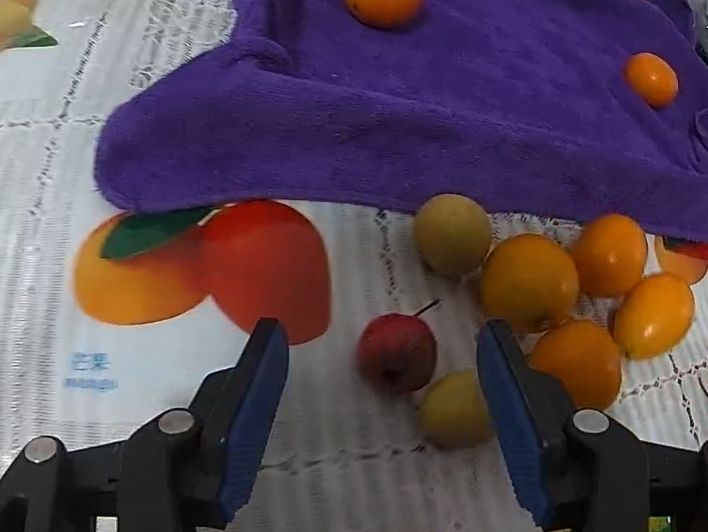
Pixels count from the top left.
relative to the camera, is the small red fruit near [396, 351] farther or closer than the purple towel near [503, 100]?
closer
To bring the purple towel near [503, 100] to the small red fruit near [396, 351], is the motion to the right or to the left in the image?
left
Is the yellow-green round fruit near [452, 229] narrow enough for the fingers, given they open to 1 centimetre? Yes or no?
no
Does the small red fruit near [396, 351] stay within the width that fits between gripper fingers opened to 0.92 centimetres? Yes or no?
no
